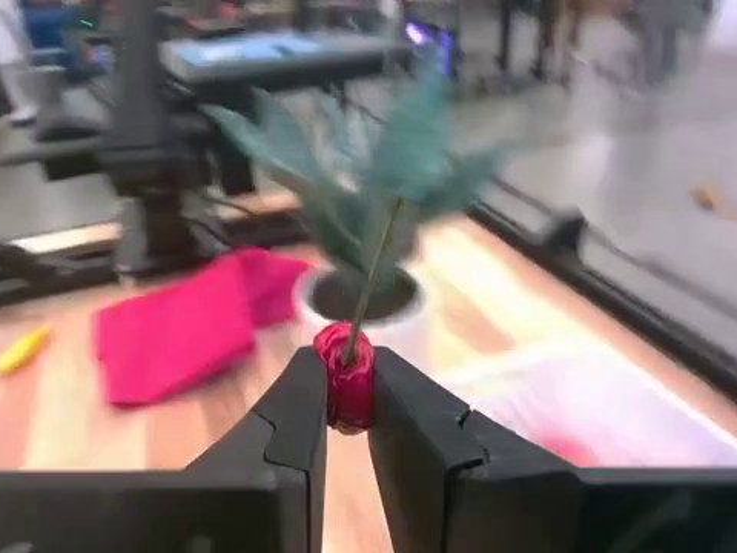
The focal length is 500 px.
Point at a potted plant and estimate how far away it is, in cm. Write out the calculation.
Pixel: (429, 185)
Edge pixels: (310, 237), (504, 151)
Apparent size = sqrt((504 - 310)**2 + (237 - 151)**2) = 212 px
Physical size ~ 13.1 cm
Distance from the camera = focal length * physical size / apparent size = 500 * 13.1 / 212 = 30.9 cm
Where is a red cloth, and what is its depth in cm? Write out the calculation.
Pixel: (174, 335)
Edge pixels: (101, 368), (294, 283)
Apparent size = sqrt((294 - 101)**2 + (368 - 283)**2) = 211 px
Physical size ~ 19.4 cm
Distance from the camera = focal length * physical size / apparent size = 500 * 19.4 / 211 = 46.0 cm
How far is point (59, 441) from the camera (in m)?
0.371
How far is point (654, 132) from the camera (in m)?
3.336
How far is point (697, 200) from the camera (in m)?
2.478
